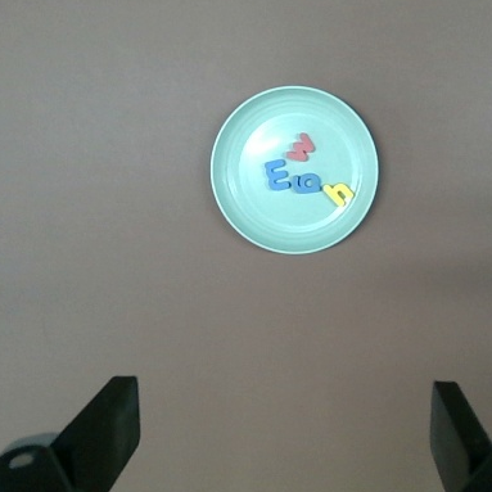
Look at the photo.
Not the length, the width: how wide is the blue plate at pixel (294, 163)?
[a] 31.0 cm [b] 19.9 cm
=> [b] 19.9 cm
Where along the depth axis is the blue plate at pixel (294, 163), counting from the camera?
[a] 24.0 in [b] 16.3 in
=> [a] 24.0 in
